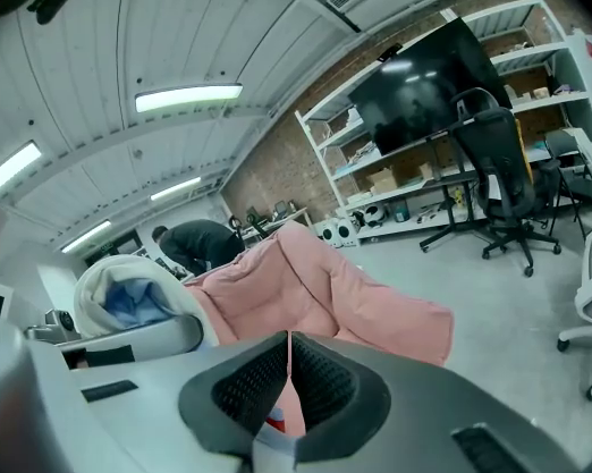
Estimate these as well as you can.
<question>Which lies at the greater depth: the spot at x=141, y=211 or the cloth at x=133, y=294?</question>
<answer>spot at x=141, y=211</answer>
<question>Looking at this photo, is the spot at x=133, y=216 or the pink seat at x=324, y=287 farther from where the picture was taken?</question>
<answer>spot at x=133, y=216</answer>
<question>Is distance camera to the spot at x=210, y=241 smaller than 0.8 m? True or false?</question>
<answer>false</answer>
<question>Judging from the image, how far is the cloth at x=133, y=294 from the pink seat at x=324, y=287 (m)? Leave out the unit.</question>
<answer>0.61</answer>
